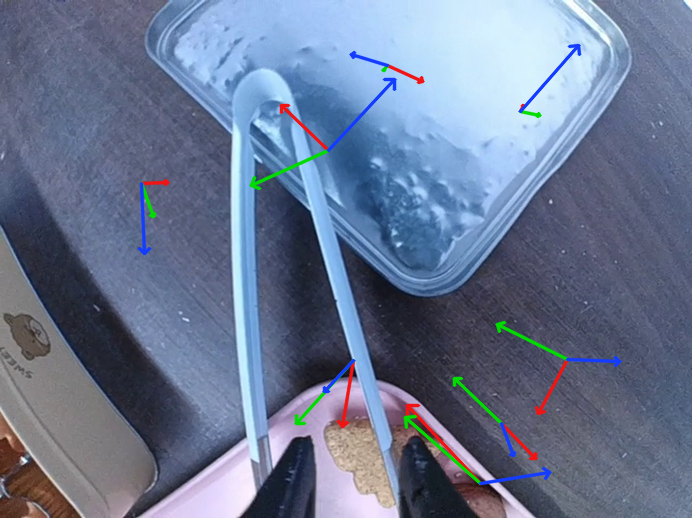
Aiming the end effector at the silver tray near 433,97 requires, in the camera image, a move up.
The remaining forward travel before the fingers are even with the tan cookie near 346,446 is 3 cm.
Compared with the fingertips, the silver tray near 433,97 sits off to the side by 3 cm to the right.
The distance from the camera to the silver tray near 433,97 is 14 cm.
